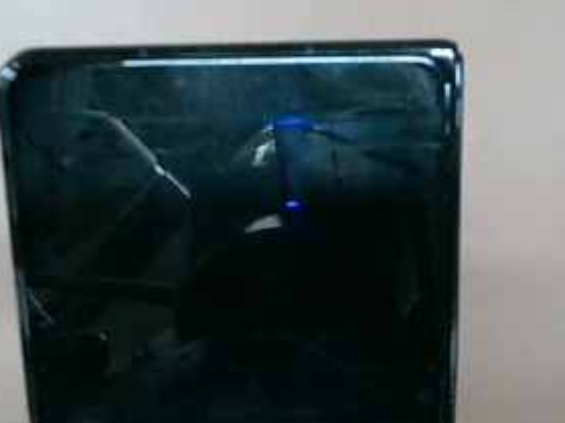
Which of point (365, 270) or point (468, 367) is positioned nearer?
point (365, 270)

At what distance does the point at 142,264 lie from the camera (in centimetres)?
12.3

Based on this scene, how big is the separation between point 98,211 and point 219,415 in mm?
38

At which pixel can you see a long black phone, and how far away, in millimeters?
(237, 385), 125 millimeters

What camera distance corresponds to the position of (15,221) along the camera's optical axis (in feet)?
0.402

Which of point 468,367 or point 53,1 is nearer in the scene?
point 53,1

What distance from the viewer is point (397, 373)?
124 mm

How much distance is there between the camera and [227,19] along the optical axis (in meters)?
0.311

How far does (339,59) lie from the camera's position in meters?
0.117

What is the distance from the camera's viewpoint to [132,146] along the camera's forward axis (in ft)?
0.392

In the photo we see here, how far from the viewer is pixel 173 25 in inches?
12.11

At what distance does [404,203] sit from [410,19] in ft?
0.717

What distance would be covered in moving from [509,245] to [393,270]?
0.762ft

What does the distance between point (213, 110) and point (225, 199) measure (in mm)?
14

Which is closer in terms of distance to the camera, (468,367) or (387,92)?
(387,92)

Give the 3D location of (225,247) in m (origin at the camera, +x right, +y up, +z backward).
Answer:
(-0.009, -0.006, -0.122)

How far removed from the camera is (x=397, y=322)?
12.3 cm

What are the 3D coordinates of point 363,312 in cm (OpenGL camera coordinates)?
(1.3, -1.6, -12.3)
